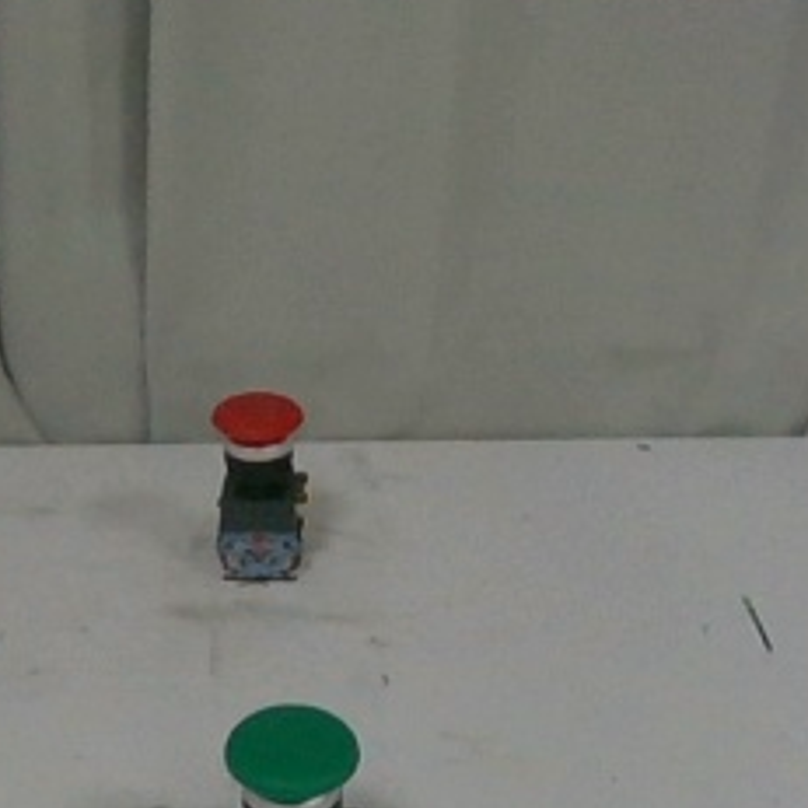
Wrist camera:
**Question:** If the image is read out row by row starting from the top, is the green button at pixel 288,753 reached after the red button at pixel 257,417?
**Answer:** yes

**Question:** With depth measured from the camera, does `depth(the red button at pixel 257,417) < depth(the green button at pixel 288,753)` hold?
**Answer:** no

